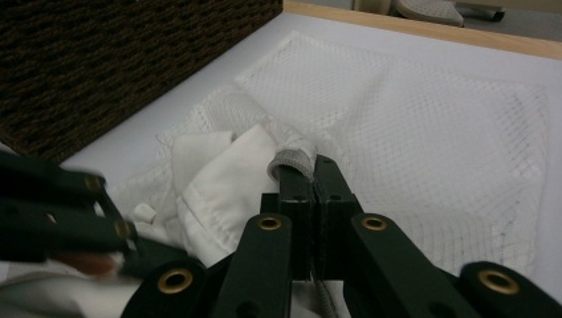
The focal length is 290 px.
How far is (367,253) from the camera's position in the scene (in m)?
0.06

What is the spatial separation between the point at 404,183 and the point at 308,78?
0.15 metres

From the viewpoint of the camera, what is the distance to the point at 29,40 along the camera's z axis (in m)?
0.20

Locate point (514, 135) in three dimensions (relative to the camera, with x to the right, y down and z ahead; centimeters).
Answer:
(18.4, -1.8, 22.5)

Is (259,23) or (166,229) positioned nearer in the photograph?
(166,229)

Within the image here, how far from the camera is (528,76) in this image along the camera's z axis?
0.28 meters

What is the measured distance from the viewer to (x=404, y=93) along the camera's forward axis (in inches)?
10.76

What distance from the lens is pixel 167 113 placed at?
0.28 m

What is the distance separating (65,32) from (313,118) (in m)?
0.20

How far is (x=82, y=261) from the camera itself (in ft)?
0.29

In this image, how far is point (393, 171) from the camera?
21.0 cm

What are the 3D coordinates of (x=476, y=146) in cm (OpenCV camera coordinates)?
(15.1, -1.0, 22.1)

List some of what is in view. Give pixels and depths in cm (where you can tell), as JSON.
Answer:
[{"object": "mesh bag", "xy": [296, 159]}, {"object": "white cloth", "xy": [225, 184], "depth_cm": 12.8}]

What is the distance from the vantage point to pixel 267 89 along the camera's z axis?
0.965ft

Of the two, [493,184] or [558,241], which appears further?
[493,184]

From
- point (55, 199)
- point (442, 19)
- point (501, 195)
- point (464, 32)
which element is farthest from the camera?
point (442, 19)

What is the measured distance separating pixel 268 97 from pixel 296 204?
0.22 metres
